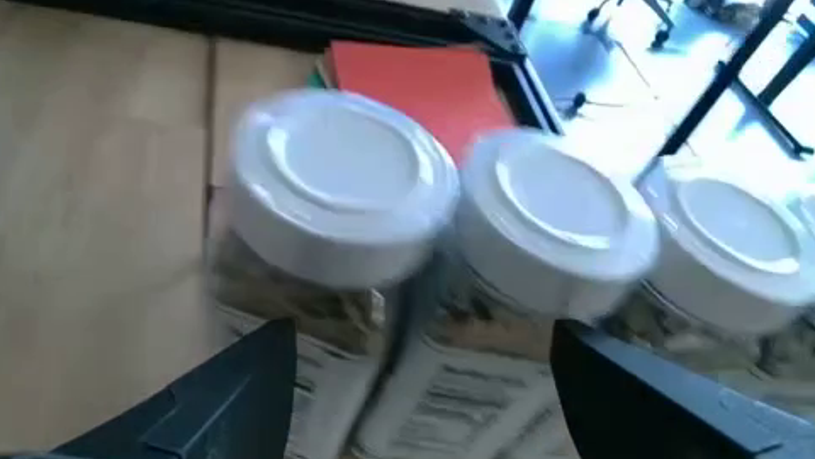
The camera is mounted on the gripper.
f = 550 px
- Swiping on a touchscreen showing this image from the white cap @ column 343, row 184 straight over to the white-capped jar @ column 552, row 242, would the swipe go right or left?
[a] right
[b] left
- a
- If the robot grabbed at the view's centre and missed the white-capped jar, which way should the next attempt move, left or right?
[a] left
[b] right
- b
